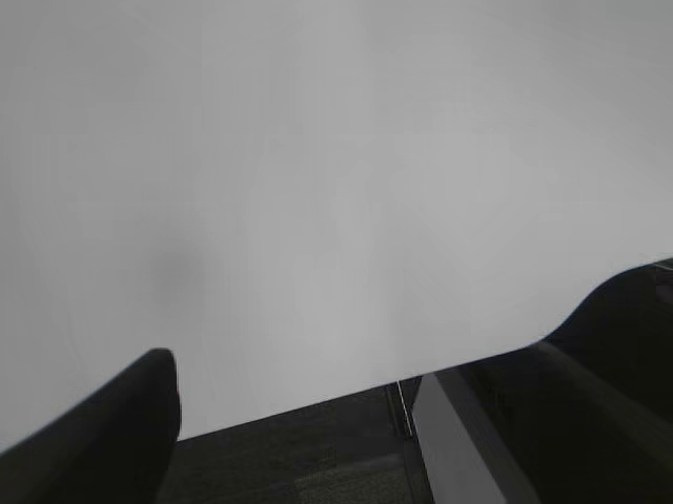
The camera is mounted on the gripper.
Seen from the camera, point (41, 121) lies at a depth of 0.27 m.
In camera coordinates, point (263, 405) has a depth of 0.27 m.
Point (247, 213) is at a depth of 0.27 m.
Out of point (660, 450) and point (167, 243), closest to the camera is point (660, 450).
Seen from the camera, point (137, 92) lies at a depth of 0.26 m.
The segment joining point (41, 121) and point (660, 450) has a length of 0.29 m.
The depth at point (72, 80) is 0.27 m.
